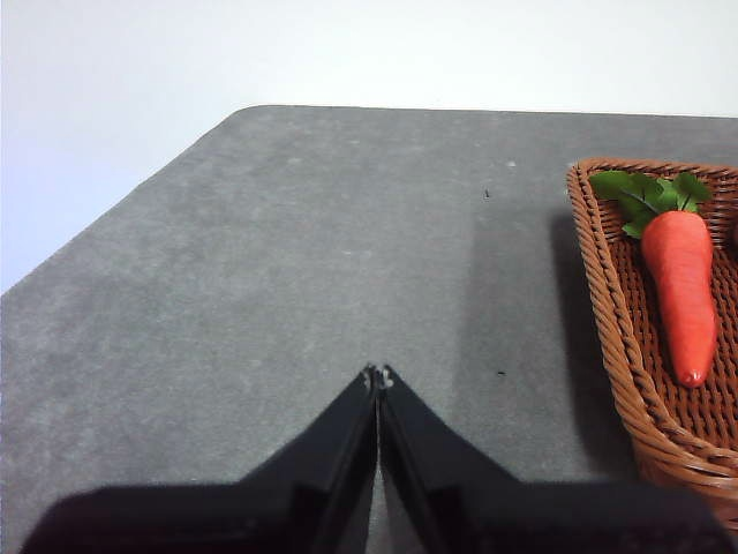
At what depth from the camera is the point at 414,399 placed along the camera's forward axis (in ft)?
0.357

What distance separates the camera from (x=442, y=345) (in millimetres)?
321

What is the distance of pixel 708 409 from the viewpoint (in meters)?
0.267

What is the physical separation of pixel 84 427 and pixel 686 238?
1.191 ft

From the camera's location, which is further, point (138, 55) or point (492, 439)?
point (138, 55)

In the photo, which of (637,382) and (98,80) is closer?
(637,382)

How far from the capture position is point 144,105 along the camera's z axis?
30.96 inches

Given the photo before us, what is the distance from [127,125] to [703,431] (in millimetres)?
830

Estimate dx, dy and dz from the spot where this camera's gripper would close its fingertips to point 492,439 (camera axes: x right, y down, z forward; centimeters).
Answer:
(5.8, 5.4, 12.9)

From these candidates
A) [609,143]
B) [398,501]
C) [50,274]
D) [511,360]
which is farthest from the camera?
[609,143]

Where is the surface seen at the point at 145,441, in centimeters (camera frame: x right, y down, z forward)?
(-11.5, 8.2, 26.2)

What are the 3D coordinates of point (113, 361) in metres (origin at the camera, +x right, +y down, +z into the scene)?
(-0.155, 0.050, 0.310)

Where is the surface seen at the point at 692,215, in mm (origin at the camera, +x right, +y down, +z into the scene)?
(207, -41, 347)

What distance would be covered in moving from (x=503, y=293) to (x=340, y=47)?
0.484m

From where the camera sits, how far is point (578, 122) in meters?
0.681

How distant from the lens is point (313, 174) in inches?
21.45

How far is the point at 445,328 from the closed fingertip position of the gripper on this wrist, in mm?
207

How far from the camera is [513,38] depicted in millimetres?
667

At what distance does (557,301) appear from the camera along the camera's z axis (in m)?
0.356

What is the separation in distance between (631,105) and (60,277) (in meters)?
0.685

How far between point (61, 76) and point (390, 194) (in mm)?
598

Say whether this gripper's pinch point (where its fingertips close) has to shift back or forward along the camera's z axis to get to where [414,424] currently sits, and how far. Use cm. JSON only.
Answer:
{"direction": "back", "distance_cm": 3.6}

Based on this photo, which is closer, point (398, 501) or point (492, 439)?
point (398, 501)

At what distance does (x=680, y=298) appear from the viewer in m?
0.301

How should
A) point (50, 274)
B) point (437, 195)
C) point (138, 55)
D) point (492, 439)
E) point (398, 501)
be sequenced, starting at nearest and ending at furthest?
point (398, 501) < point (492, 439) < point (50, 274) < point (437, 195) < point (138, 55)

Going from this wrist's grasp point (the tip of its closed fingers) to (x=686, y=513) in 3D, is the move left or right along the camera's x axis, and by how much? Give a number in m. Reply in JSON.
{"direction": "right", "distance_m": 0.031}

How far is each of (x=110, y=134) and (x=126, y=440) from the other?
69.2 centimetres
